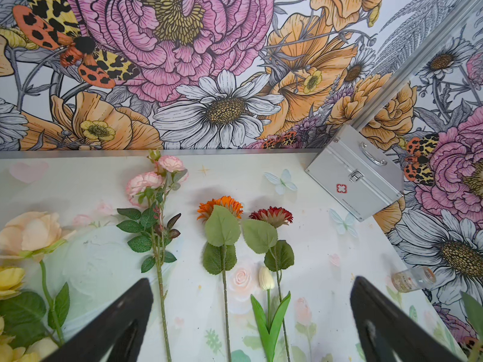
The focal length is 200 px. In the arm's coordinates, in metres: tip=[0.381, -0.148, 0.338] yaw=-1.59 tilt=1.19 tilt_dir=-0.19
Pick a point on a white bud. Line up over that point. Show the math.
White bud: at (266, 277)
Where the gripper would land: (171, 334)
Gap right in the image ~ 0.163 m
Gap up in the image ~ 0.091 m
Image right, in the arm's axes = (cos(yaw), sin(yaw)) = (cos(-1.59), sin(-1.59)) = (-0.019, -1.000)
Image up, in the arm's axes = (-sin(yaw), cos(yaw)) = (1.000, -0.019)
Move = gap right * image right + gap up * image up = 0.163 * (-0.019, -1.000) + 0.091 * (1.000, -0.019) = (0.088, -0.165) m
New position = tip + move = (0.381, -0.148) + (0.088, -0.165) = (0.469, -0.313) m
Distance to move = sqrt(0.088**2 + (-0.165)**2) = 0.187 m
Lined up before moving (within 0.02 m)? 0.187 >= 0.02, so no
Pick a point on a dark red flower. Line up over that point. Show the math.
Dark red flower: at (271, 214)
Where the gripper would land: (171, 334)
Gap right in the image ~ 0.168 m
Gap up in the image ~ 0.216 m
Image right, in the arm's axes = (cos(yaw), sin(yaw)) = (cos(-1.59), sin(-1.59)) = (-0.019, -1.000)
Image up, in the arm's axes = (-sin(yaw), cos(yaw)) = (1.000, -0.019)
Move = gap right * image right + gap up * image up = 0.168 * (-0.019, -1.000) + 0.216 * (1.000, -0.019) = (0.213, -0.172) m
New position = tip + move = (0.381, -0.148) + (0.213, -0.172) = (0.594, -0.320) m
Distance to move = sqrt(0.213**2 + (-0.172)**2) = 0.274 m
Lined up before moving (within 0.02 m)? 0.274 >= 0.02, so no
